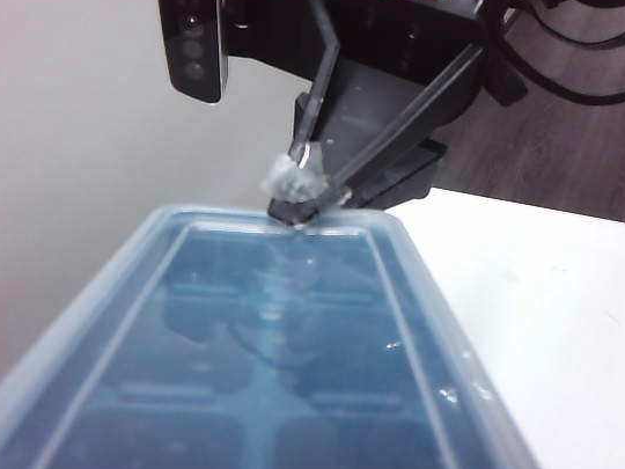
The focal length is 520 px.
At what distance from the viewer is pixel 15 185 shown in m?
0.605

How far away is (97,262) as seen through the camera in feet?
2.416

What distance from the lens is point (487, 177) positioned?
161.2 cm

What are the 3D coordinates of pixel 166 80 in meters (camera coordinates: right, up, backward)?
(-0.211, 0.222, -0.757)

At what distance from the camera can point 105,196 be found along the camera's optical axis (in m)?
0.719

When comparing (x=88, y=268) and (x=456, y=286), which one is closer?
(x=456, y=286)

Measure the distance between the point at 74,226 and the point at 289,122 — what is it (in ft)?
1.698

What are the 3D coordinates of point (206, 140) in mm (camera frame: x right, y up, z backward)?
(-175, 155, -867)

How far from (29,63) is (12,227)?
0.616ft

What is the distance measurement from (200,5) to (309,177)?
0.103 meters

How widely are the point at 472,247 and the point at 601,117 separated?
5.093 ft

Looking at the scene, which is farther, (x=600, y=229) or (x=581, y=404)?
(x=600, y=229)

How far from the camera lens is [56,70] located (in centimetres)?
61.2

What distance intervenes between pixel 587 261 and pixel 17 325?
2.110 ft

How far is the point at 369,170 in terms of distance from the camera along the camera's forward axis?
6.09 inches

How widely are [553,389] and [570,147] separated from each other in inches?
58.31

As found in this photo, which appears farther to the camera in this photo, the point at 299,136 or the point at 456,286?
the point at 456,286

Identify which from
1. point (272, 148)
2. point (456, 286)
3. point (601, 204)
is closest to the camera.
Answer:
point (456, 286)

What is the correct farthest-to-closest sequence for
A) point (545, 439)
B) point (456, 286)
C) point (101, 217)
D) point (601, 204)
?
point (601, 204) > point (101, 217) > point (456, 286) > point (545, 439)

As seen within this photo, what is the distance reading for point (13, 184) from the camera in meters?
0.602

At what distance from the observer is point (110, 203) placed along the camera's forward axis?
0.728 metres

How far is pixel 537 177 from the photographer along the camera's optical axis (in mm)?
1579

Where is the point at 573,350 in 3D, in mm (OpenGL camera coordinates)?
(203, -90, -413)
